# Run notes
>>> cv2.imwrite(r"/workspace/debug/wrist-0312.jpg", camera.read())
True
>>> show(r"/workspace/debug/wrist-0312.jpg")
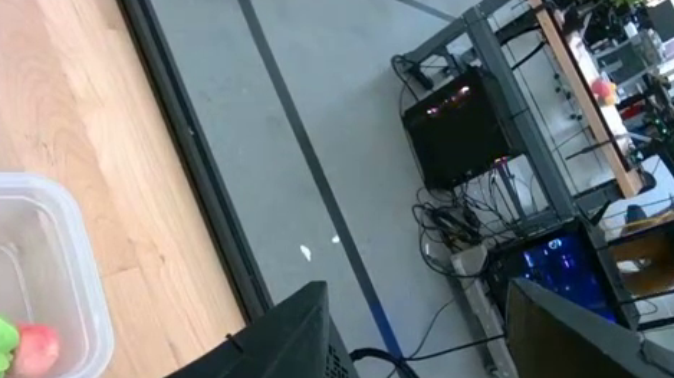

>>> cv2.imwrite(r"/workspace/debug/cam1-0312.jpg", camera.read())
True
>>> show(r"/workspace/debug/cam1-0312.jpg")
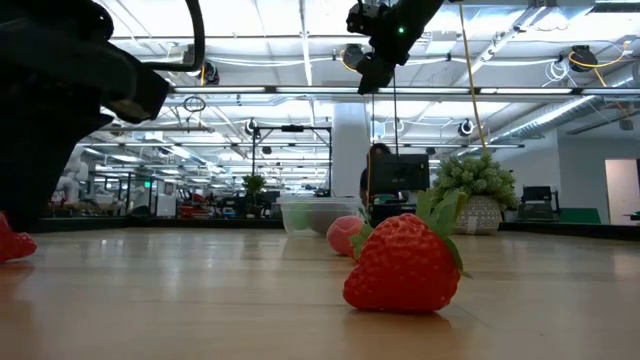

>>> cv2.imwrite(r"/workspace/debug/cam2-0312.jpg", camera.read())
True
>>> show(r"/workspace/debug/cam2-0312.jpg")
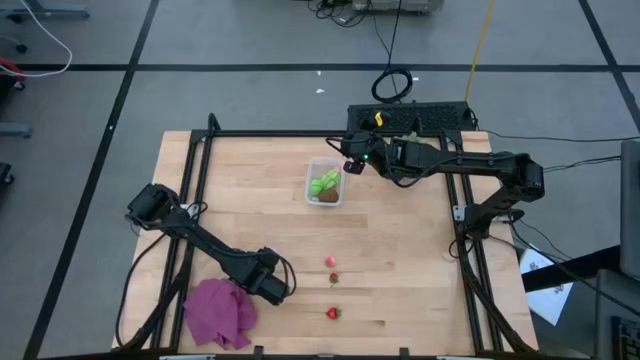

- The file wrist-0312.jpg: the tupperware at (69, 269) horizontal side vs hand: Left
